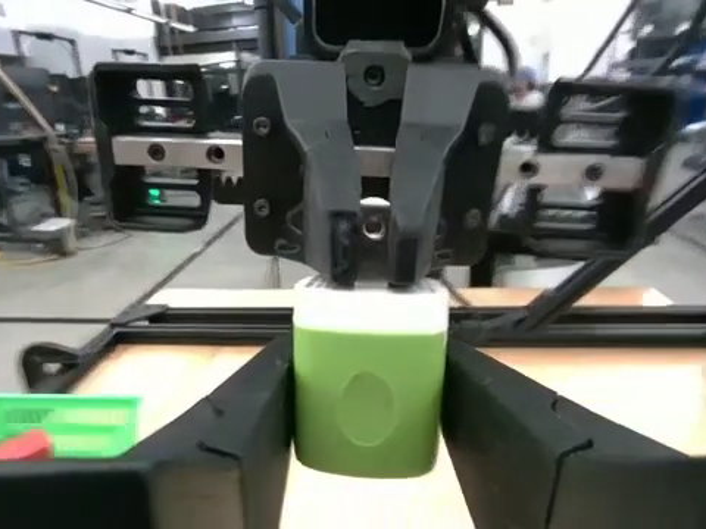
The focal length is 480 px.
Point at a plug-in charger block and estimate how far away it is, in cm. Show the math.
Pixel: (369, 331)
Edge pixels: (368, 476), (371, 288)
Apparent size = √((371 - 368)² + (476 - 288)²) = 188 px
Actual size ≈ 3.5 cm
Depth = focal length × actual size / apparent size = 480 × 3.5 / 188 = 8.9 cm
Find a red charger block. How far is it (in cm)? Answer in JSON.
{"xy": [30, 447], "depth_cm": 34.3}
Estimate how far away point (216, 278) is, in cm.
316.7
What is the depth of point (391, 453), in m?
0.09
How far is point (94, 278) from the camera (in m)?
3.31
